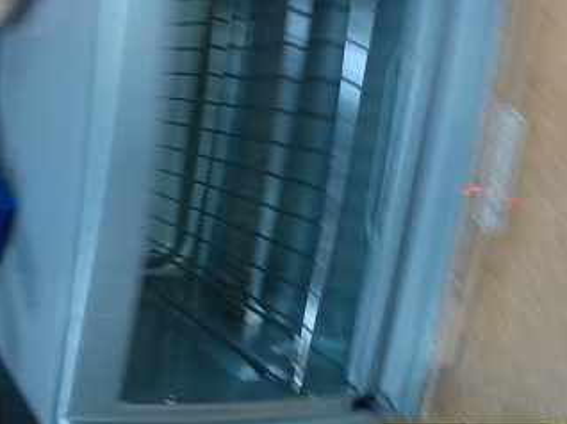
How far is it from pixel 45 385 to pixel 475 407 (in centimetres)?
25.7

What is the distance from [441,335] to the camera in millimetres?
347

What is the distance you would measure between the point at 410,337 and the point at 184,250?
226 millimetres

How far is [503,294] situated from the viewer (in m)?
0.343

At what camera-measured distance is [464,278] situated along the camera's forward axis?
34.8cm

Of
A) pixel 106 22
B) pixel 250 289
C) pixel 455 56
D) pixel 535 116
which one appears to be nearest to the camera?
pixel 106 22

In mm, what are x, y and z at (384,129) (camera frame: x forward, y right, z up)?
(303, 56, 46)

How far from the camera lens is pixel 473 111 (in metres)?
0.300

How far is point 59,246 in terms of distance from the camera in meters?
0.243

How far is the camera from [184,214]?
46.9 centimetres

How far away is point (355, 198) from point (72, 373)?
0.549ft

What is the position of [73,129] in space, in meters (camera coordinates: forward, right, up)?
(0.236, -0.089, 0.035)

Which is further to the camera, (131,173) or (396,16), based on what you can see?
(396,16)

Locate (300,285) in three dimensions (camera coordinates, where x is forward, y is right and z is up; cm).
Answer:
(38.1, 1.2, -5.2)

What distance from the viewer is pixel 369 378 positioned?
1.036ft

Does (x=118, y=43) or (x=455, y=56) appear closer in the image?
(x=118, y=43)

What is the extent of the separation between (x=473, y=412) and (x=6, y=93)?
350 millimetres

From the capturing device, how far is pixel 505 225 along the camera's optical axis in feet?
1.134

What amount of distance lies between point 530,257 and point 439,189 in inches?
3.16

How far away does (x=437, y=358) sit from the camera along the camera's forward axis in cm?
35.5

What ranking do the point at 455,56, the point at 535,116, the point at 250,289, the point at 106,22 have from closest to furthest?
1. the point at 106,22
2. the point at 455,56
3. the point at 535,116
4. the point at 250,289

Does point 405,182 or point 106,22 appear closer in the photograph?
point 106,22

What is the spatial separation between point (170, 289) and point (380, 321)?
181 mm
